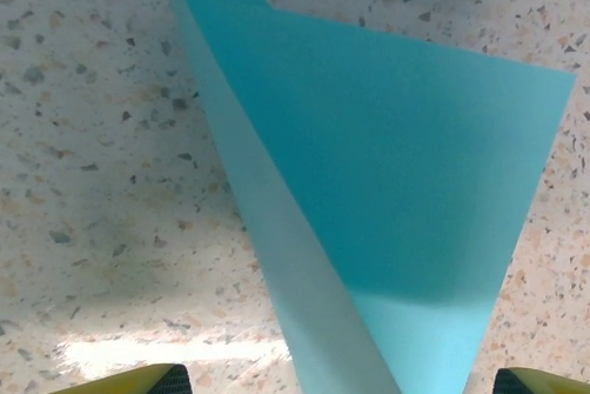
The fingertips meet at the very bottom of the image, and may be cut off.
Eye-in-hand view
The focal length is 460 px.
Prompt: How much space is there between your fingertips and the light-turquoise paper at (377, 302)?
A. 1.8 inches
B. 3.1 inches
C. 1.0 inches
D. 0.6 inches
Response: C

